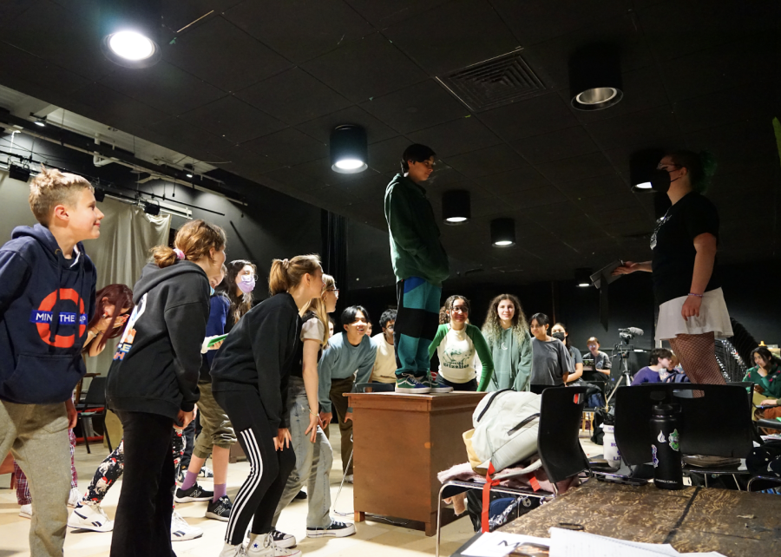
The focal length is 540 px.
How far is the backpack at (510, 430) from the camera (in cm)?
193.1
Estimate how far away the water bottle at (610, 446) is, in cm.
219.5
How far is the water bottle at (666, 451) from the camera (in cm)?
153.2
